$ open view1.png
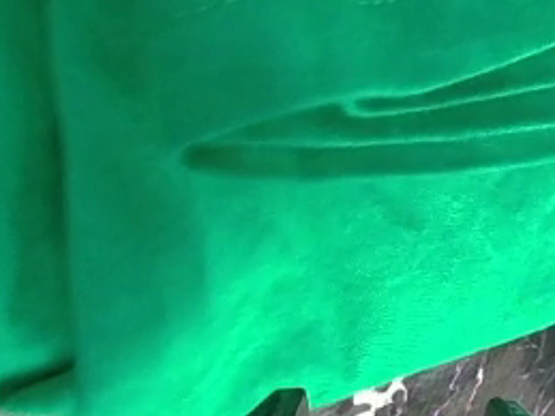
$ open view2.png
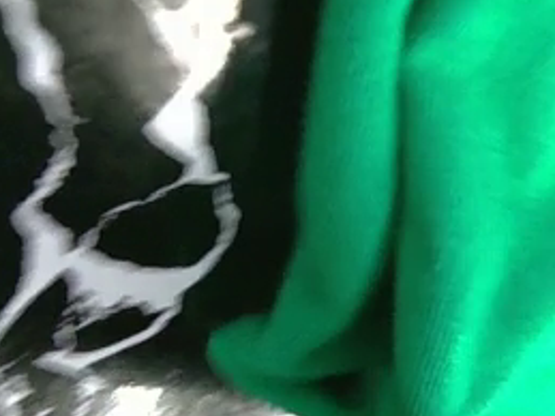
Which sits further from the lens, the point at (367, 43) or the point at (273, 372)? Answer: the point at (273, 372)
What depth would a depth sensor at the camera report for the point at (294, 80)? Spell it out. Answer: ten centimetres
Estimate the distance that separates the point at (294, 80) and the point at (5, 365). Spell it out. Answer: five centimetres
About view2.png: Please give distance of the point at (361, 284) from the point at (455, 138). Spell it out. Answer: two centimetres
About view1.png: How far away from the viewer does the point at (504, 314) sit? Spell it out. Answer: twenty-one centimetres
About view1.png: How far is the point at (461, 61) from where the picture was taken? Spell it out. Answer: twelve centimetres
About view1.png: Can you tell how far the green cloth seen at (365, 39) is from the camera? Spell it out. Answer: twelve centimetres
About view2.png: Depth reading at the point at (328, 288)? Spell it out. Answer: eleven centimetres
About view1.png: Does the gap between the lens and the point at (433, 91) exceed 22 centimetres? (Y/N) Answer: N
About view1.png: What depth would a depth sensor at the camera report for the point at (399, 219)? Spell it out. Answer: eighteen centimetres
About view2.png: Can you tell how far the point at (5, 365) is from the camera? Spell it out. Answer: ten centimetres
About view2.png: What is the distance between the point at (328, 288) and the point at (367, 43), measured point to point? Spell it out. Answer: three centimetres
